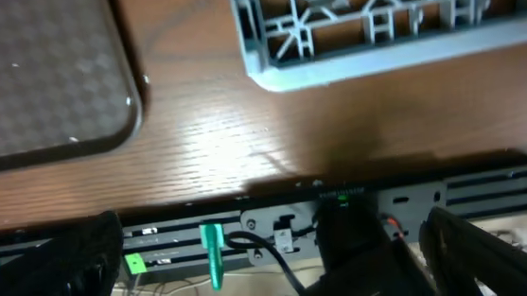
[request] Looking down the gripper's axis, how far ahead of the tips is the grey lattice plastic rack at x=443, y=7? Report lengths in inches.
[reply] 8.0
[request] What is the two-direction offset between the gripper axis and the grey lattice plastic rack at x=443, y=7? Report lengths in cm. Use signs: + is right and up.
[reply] (+14.6, +5.5)
